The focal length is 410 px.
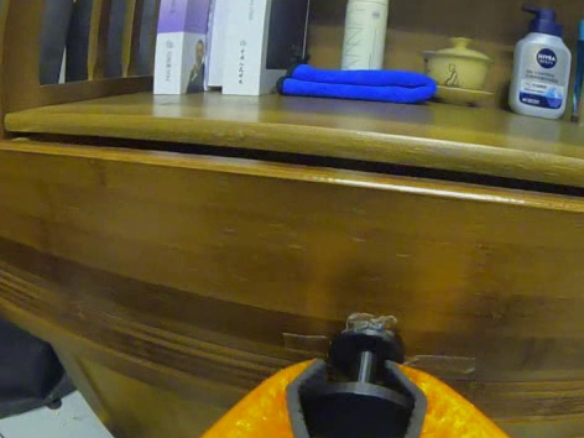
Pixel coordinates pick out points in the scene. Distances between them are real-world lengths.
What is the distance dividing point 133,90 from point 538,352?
394mm

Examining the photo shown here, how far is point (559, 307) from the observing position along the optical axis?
0.439 feet

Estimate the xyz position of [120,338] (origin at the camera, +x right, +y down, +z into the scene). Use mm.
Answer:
(-102, 78, 212)

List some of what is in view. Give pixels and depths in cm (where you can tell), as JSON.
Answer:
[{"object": "white-and-blue pump bottle", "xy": [543, 66], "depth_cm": 32.9}, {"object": "folded blue cloth", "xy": [358, 83], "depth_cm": 33.1}, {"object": "countertop", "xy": [420, 140]}, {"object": "white pump bottle", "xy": [368, 9], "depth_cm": 34.9}, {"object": "black knob", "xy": [363, 366]}, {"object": "small lidded ceramic pot", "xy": [459, 68], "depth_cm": 35.4}]

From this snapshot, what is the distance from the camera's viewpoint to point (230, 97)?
0.996 feet

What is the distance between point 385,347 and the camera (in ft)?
0.476

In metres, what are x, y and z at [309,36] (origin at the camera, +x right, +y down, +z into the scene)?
(0.014, -0.261, 0.461)

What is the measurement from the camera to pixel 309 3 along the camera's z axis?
0.419m

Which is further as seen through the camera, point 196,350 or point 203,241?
point 196,350

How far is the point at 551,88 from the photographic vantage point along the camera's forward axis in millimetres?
336

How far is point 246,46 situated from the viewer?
1.017 ft

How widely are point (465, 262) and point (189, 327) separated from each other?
0.132m

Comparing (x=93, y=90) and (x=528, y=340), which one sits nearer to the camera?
(x=528, y=340)

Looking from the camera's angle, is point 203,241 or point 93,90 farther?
point 93,90

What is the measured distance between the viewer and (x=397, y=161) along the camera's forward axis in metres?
0.162

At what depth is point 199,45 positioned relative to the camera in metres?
0.334

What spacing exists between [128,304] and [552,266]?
19.9 cm

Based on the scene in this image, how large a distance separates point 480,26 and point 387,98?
22.5cm
